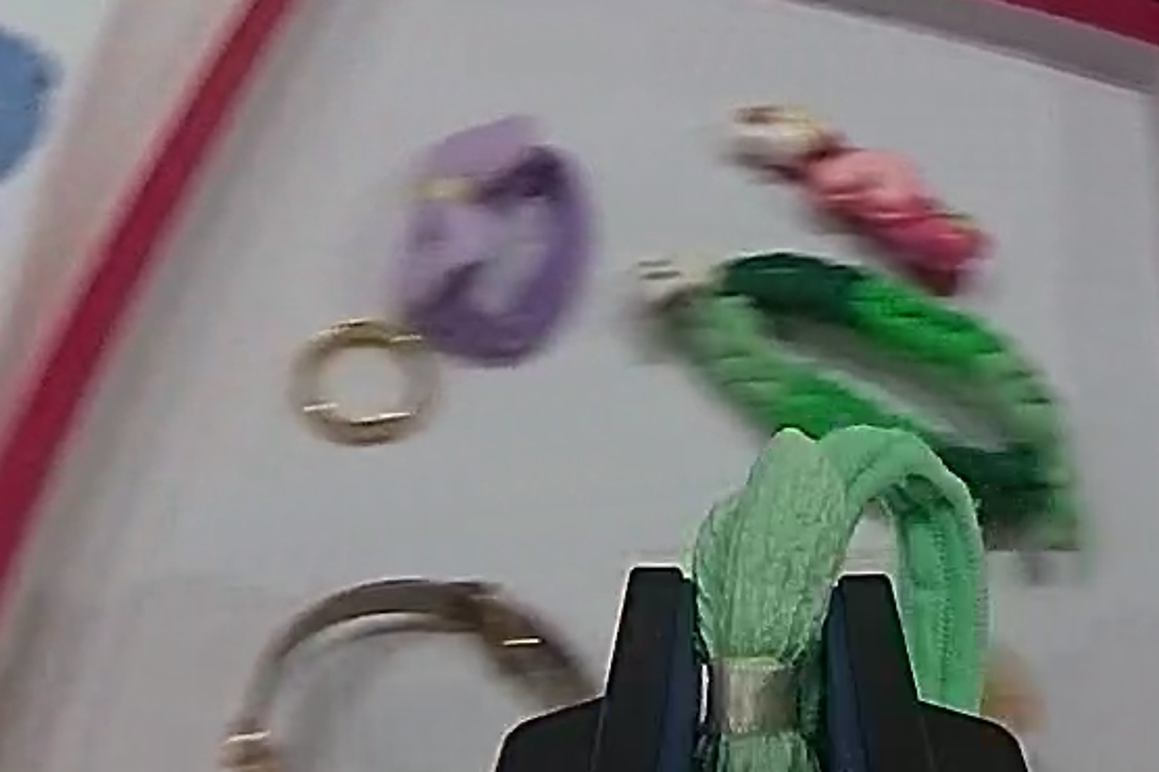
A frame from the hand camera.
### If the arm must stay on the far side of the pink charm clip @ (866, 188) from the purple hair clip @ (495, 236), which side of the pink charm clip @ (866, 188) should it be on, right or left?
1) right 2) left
1

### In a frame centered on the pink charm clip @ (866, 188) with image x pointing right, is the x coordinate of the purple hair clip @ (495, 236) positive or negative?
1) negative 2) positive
1

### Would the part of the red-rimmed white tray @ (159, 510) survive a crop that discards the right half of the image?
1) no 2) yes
2

